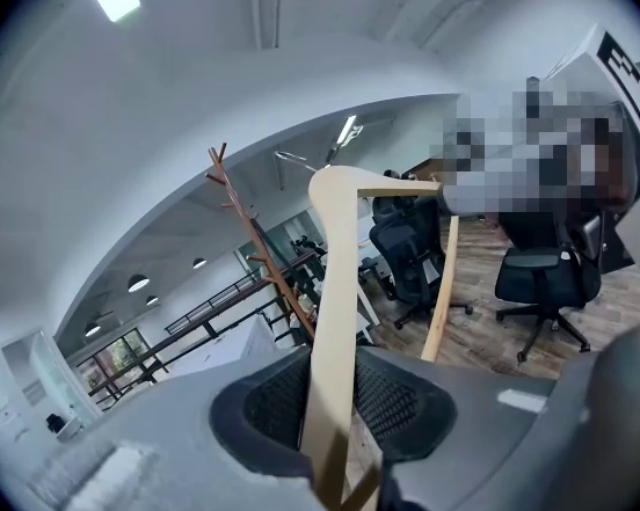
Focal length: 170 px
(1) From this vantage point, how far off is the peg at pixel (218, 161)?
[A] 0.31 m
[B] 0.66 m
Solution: B
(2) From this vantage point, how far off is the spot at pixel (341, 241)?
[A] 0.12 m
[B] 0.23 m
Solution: A
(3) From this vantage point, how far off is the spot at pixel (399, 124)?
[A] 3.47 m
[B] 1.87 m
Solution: A
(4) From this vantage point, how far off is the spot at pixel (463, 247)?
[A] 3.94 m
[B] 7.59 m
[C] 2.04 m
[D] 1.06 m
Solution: C
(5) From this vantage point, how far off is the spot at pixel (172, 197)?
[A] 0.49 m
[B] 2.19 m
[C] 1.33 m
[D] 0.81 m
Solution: C
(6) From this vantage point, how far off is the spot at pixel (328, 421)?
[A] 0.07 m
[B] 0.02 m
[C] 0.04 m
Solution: A
